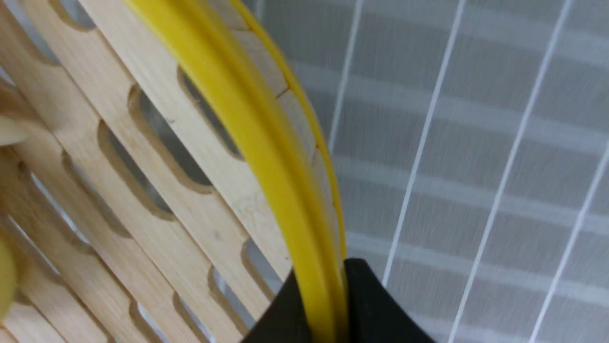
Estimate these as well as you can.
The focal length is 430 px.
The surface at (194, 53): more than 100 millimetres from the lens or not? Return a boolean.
False
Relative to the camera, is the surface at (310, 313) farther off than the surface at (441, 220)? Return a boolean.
False
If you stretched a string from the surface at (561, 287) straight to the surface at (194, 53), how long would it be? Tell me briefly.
Approximately 265 millimetres.
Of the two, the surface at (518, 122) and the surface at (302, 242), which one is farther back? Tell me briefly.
The surface at (518, 122), I'd say.
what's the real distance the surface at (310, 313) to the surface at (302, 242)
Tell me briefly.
Roughly 15 millimetres.
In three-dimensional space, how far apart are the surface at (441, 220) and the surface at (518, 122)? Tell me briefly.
Best guess: 68 millimetres.
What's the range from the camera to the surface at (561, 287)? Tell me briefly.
Approximately 256 millimetres.
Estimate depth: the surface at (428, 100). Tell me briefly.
I'd estimate 233 millimetres.
